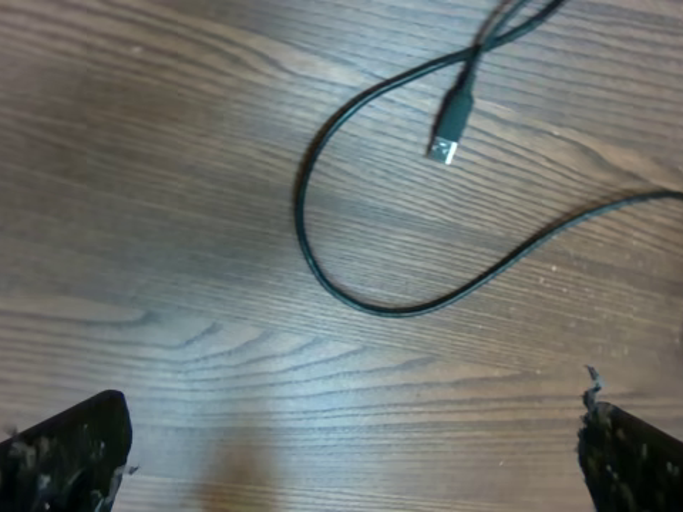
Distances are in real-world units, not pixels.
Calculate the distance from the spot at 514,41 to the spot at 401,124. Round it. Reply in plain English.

roughly 0.08 m

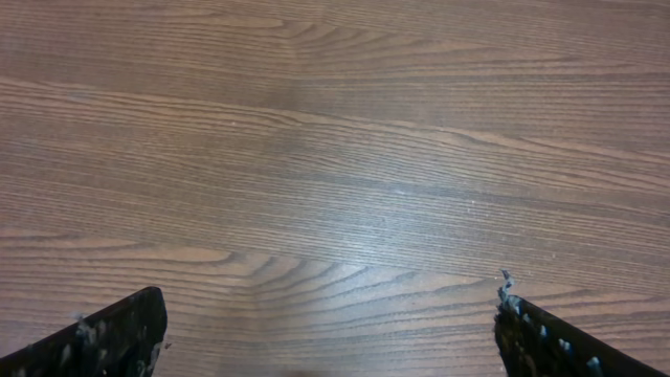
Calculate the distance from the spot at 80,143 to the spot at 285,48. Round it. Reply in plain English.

roughly 0.25 m

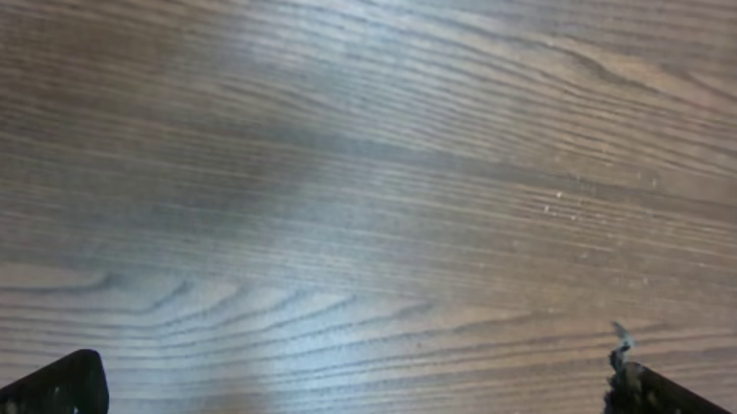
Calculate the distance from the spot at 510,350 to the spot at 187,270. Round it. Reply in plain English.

roughly 0.21 m

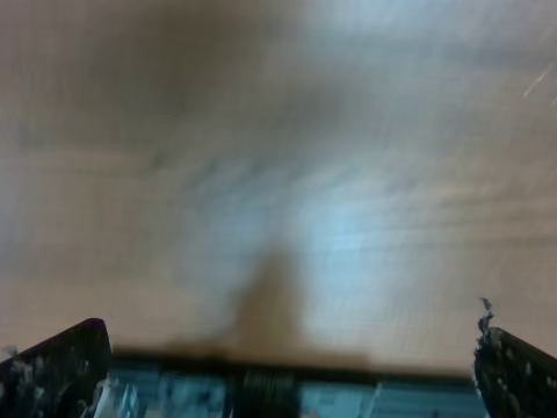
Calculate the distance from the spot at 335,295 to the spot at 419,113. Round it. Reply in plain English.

roughly 0.16 m

